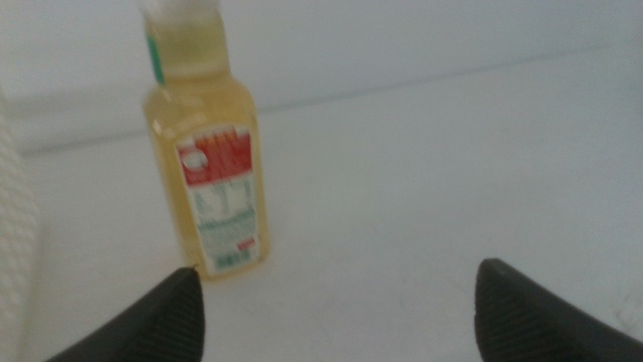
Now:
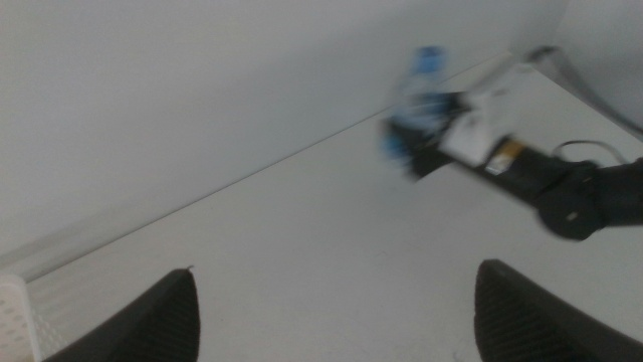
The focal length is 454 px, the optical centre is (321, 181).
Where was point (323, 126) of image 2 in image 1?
[422, 65]
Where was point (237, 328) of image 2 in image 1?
[272, 238]
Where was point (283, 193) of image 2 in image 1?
[362, 127]
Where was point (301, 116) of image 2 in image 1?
[400, 38]
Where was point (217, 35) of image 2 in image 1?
out of view
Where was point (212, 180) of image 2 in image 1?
[277, 94]
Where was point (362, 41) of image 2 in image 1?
out of view
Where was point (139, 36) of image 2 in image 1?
out of view
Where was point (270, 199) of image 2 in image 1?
[345, 129]
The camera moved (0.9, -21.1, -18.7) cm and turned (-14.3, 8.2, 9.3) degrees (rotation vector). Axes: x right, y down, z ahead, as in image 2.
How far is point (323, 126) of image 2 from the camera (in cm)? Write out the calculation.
Match in image 1: (422, 65)
Lens distortion: small
With the camera's turn undone = (422, 65) rotated by (14.3, -8.2, -9.3) degrees = (331, -74)
Shift in y = -74 - 126 = -200 px
Pixels from centre = -74 - 181 = -255 px
Depth = (focal length × move down - pixels from centre × move ahead) / shift = (454 × (-21.1) - (-255) × (-18.7)) / (-200) = (-9579.4 - 4768.5) / (-200) = -14347.9 / (-200) = 71.7 cm
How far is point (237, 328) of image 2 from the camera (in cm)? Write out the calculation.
Match in image 1: (272, 238)
Lens distortion: small
With the camera's turn undone = (272, 238) rotated by (14.3, -8.2, -9.3) degrees = (206, 137)
Shift in y = 137 - 328 = -191 px
Pixels from centre = 137 - 181 = -44 px
Depth = (focal length × move down - pixels from centre × move ahead) / shift = (454 × (-21.1) - (-44) × (-18.7)) / (-191) = (-9579.4 - 822.8) / (-191) = -10402.2 / (-191) = 54.5 cm
